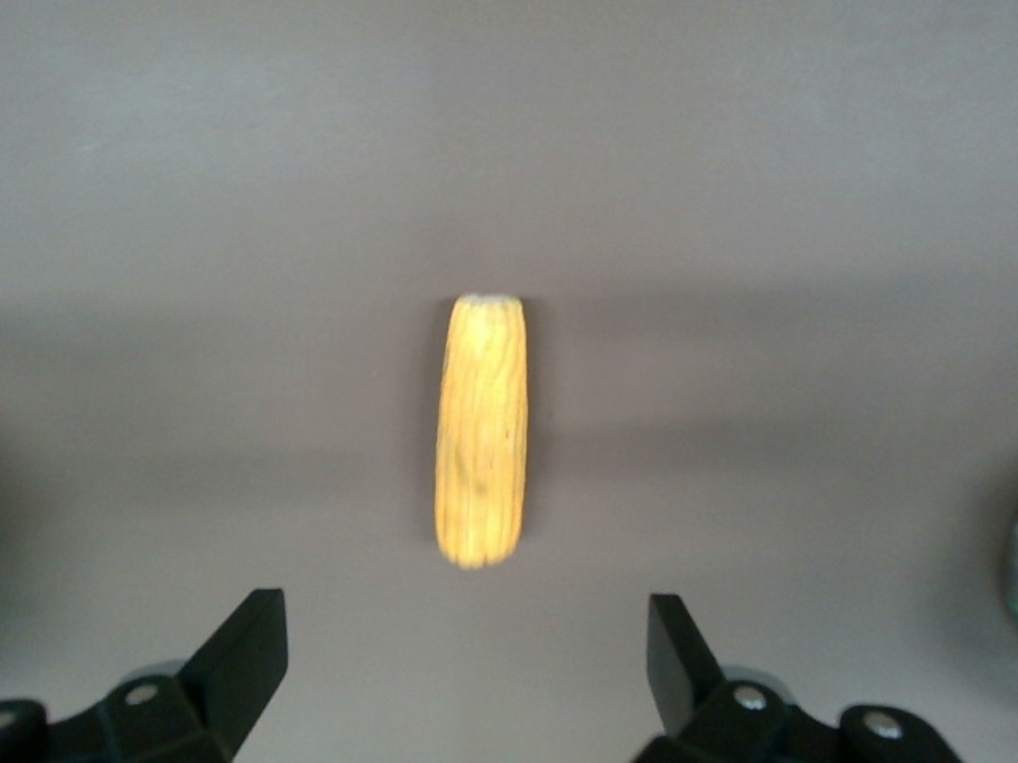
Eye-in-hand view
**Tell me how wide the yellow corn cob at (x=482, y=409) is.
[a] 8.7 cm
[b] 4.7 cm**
[b] 4.7 cm

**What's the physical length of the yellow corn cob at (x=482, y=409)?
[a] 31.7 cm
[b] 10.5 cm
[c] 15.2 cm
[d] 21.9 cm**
[c] 15.2 cm

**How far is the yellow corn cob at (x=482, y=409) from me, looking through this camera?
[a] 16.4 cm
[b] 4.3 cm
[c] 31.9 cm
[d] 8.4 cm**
[c] 31.9 cm

